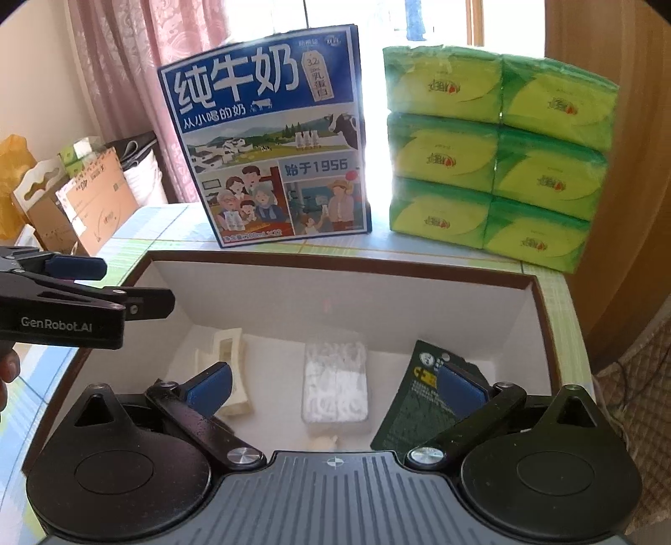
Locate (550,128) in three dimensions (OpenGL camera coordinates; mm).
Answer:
(218, 160, -231)

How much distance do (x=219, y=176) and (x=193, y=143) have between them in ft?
0.183

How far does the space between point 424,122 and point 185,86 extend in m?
0.268

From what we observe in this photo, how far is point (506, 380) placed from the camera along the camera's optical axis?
22.5 cm

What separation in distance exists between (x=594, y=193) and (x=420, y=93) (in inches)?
8.68

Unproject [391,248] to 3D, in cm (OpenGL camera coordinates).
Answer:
(7.3, 4.9, -39.4)

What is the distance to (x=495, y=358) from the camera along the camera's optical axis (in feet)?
0.835

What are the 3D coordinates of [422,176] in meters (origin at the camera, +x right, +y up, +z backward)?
(0.103, 0.130, -0.343)

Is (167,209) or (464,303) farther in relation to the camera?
(167,209)

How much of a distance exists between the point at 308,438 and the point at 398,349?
113 millimetres

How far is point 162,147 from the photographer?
47.68 inches

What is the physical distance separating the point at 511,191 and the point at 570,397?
0.979 ft

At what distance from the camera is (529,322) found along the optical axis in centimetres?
18.9

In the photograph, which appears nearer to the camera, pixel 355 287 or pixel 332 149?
pixel 355 287

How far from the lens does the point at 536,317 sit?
0.176m

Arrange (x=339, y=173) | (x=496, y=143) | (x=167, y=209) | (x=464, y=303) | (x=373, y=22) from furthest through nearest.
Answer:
1. (x=373, y=22)
2. (x=167, y=209)
3. (x=339, y=173)
4. (x=496, y=143)
5. (x=464, y=303)

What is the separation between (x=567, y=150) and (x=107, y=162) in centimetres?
138.4

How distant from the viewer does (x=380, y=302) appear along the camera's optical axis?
24.1cm

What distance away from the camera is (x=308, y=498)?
0.045 metres

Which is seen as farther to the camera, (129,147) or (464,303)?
(129,147)

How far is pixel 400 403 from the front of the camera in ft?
0.714

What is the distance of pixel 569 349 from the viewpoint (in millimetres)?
258

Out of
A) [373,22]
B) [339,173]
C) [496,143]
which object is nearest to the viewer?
[496,143]
